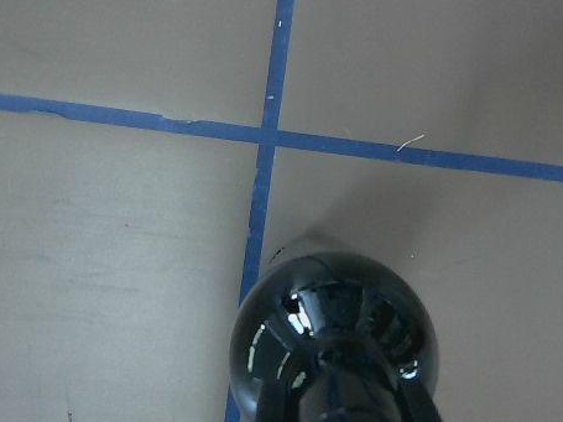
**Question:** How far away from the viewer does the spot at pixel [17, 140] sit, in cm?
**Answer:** Maybe 34.9cm.

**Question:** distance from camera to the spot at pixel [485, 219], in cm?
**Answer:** Approximately 35.5cm.

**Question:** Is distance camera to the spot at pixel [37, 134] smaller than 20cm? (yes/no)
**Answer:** no

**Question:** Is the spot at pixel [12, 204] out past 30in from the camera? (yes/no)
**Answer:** no

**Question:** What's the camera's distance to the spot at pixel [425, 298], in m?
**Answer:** Estimated at 0.362m.

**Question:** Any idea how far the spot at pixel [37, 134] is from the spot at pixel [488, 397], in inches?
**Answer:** Roughly 13.0in in a straight line.

